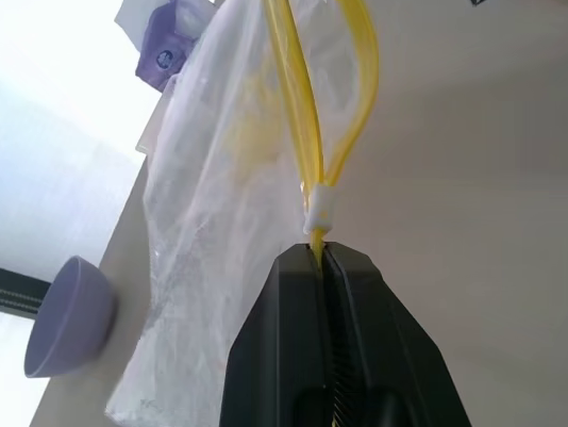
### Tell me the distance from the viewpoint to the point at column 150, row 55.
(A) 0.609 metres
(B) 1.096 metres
(A) 0.609 metres

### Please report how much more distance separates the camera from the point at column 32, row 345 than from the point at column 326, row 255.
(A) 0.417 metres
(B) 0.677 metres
(A) 0.417 metres

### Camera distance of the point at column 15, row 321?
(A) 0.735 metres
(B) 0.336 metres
(A) 0.735 metres

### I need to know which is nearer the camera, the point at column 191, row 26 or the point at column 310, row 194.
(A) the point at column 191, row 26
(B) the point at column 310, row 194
(B) the point at column 310, row 194

